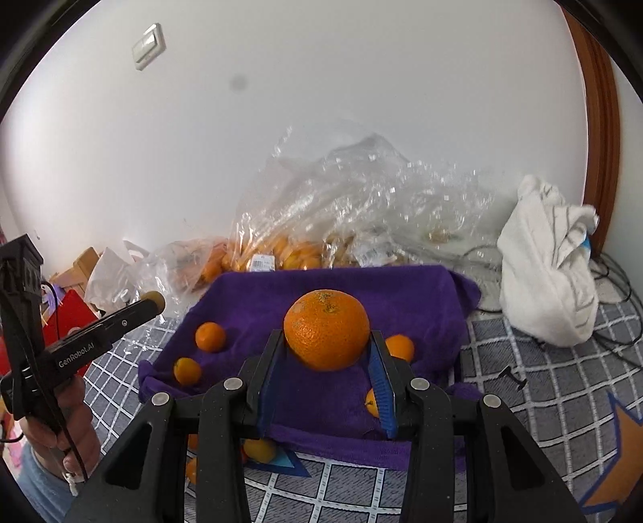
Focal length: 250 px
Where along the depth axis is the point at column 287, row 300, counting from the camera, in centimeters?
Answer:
approx. 33.5 cm
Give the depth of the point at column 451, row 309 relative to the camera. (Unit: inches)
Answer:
approx. 8.6 in
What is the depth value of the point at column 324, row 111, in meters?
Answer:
approx. 0.319 m
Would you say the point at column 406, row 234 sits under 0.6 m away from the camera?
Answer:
yes
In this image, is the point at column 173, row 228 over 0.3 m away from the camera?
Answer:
yes
